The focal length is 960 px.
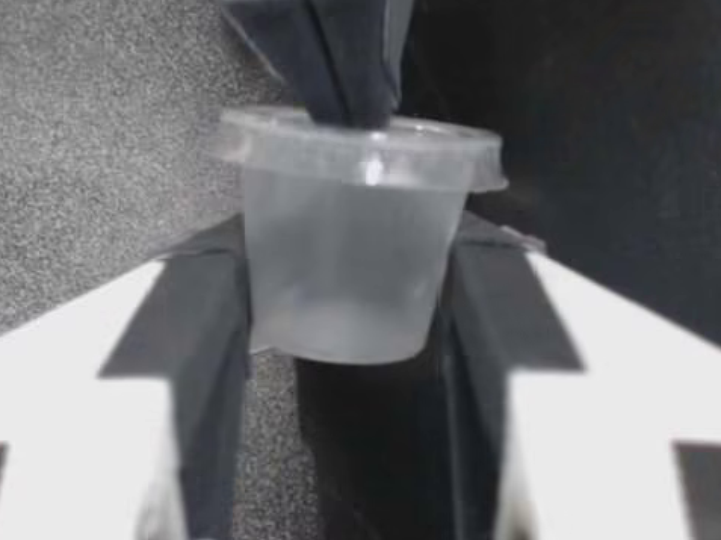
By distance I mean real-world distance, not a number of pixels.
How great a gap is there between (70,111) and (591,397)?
14.3 centimetres

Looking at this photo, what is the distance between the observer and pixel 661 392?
0.069 metres

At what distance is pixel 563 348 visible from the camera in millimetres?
76

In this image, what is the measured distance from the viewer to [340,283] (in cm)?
10.4

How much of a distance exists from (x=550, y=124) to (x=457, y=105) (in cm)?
1.6

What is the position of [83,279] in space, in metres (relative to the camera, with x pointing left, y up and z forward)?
(0.051, -0.002, 0.176)

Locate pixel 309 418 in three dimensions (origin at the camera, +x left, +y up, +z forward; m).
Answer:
(0.008, -0.024, 0.157)

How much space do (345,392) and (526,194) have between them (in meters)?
0.043

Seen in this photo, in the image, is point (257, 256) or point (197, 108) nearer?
point (257, 256)

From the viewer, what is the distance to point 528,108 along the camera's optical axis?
0.155 m

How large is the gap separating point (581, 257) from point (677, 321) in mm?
17

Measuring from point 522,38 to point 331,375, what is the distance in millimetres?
64

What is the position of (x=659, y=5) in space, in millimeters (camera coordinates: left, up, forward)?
(-47, 42, 152)

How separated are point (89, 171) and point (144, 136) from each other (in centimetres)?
1.3

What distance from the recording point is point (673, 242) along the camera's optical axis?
14.4cm

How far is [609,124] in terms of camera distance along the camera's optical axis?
0.151 meters

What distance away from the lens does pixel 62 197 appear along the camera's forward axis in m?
0.181

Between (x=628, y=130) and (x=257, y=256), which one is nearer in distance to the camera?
(x=257, y=256)

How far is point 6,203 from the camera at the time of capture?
18.5cm

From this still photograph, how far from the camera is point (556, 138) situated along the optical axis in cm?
15.3

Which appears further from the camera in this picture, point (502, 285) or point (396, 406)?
point (396, 406)
